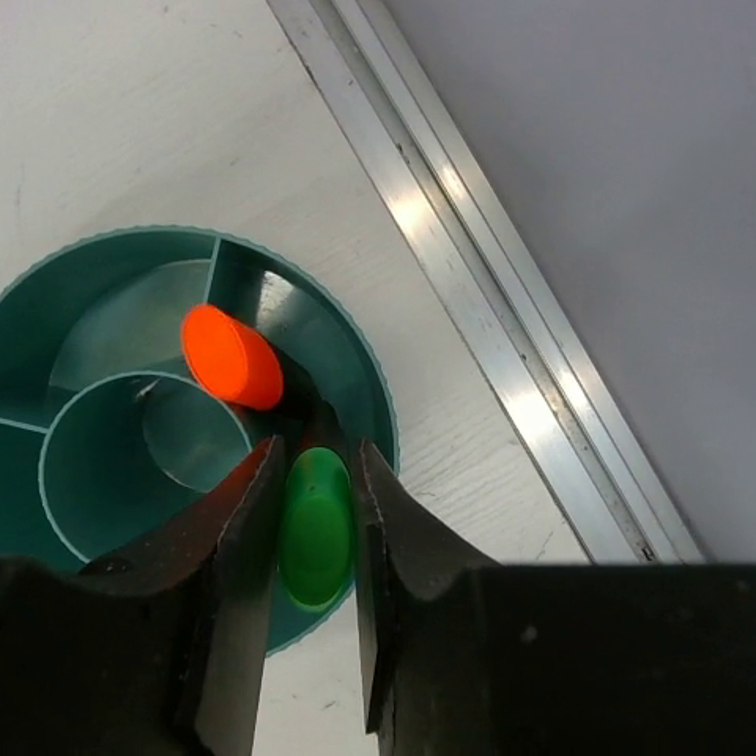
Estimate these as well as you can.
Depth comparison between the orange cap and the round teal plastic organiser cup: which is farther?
The round teal plastic organiser cup

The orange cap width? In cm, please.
About 2.2 cm

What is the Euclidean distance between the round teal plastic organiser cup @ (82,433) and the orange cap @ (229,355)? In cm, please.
About 6.2 cm

